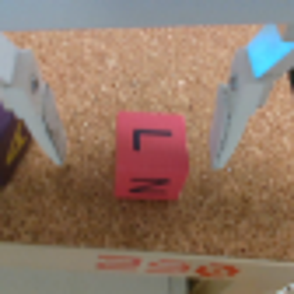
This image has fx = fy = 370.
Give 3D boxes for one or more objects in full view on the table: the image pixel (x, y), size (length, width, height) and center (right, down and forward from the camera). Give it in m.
red letter block: [152, 155]; [0.035, 0.034, 0.037]; [0.000, 0.006, 0.194] m

